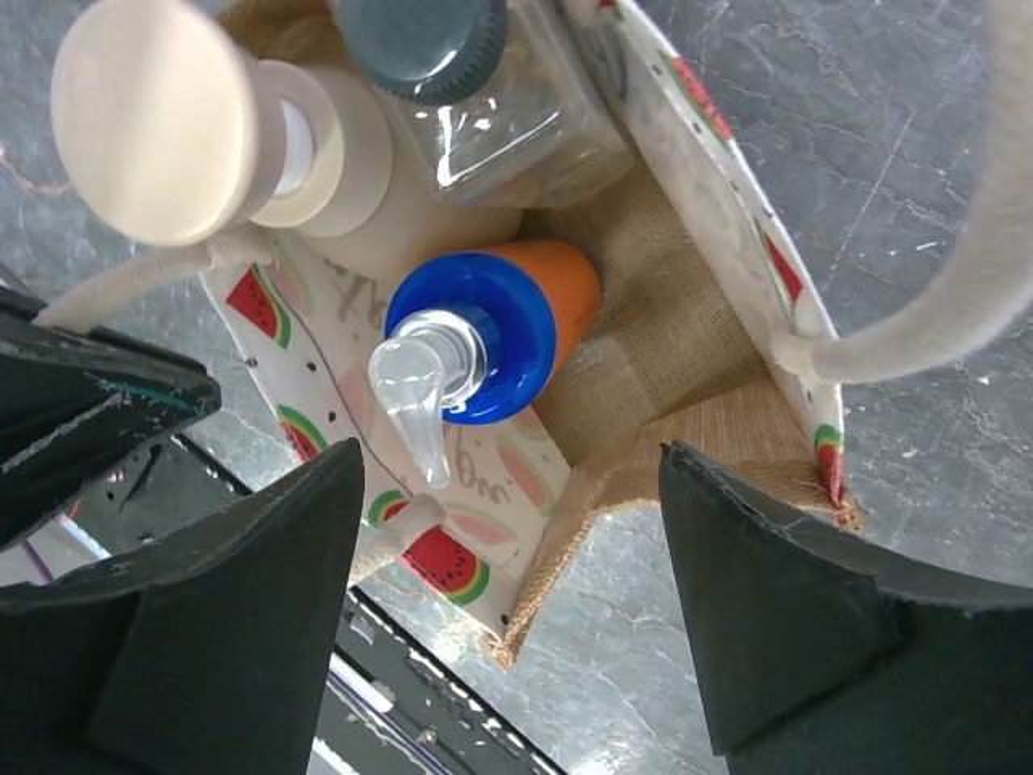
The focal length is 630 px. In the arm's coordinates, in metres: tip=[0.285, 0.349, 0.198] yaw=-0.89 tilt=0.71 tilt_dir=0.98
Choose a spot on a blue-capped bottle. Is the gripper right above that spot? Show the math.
Blue-capped bottle: at (481, 326)
Spot straight below the gripper: (597, 347)
Offset right in the picture ≈ -0.014 m
Offset up in the picture ≈ 0.028 m
Picture right, in the arm's axes = (cos(yaw), sin(yaw)) = (cos(-0.89), sin(-0.89)) = (0.629, -0.777)
Picture up, in the arm's axes = (-sin(yaw), cos(yaw)) = (0.777, 0.629)
Move = offset right * picture right + offset up * picture up = -0.014 * (0.629, -0.777) + 0.028 * (0.777, 0.629) = (0.013, 0.028) m
New position = tip + move = (0.285, 0.349) + (0.013, 0.028) = (0.298, 0.377) m
Distance to move = sqrt(0.013^2 + 0.028^2) = 0.031 m
Lined up (within 0.02 m)? 0.031 >= 0.02, so no
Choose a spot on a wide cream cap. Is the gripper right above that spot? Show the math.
Wide cream cap: at (170, 136)
Spot straight below the gripper: (597, 347)
Offset right in the picture ≈ -0.062 m
Offset up in the picture ≈ 0.072 m
Picture right, in the arm's axes = (cos(yaw), sin(yaw)) = (cos(-0.89), sin(-0.89)) = (0.629, -0.777)
Picture up, in the arm's axes = (-sin(yaw), cos(yaw)) = (0.777, 0.629)
Move = offset right * picture right + offset up * picture up = -0.062 * (0.629, -0.777) + 0.072 * (0.777, 0.629) = (0.017, 0.093) m
New position = tip + move = (0.285, 0.349) + (0.017, 0.093) = (0.302, 0.442) m
Distance to move = sqrt(0.017^2 + 0.093^2) = 0.095 m
Lined up (within 0.02 m)? 0.095 >= 0.02, so no
